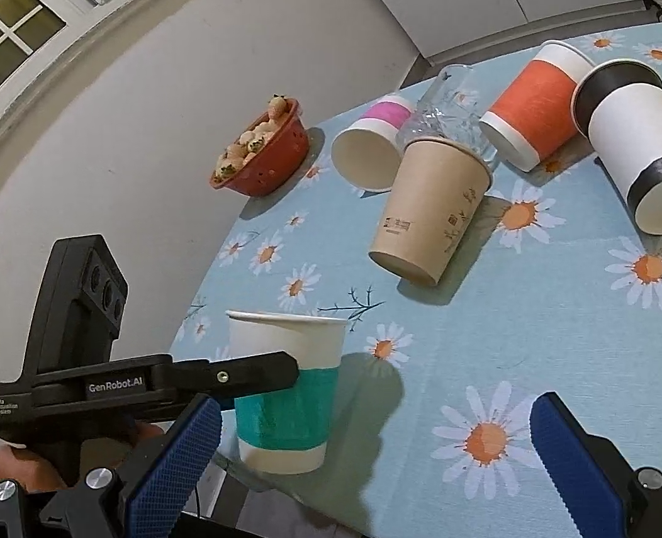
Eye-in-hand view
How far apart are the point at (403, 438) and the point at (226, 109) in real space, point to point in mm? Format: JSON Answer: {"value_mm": 922}
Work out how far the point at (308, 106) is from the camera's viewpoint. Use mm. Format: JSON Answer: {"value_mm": 1102}
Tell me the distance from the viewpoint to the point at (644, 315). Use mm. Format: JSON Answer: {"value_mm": 150}
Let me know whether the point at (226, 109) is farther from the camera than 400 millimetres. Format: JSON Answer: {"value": true}
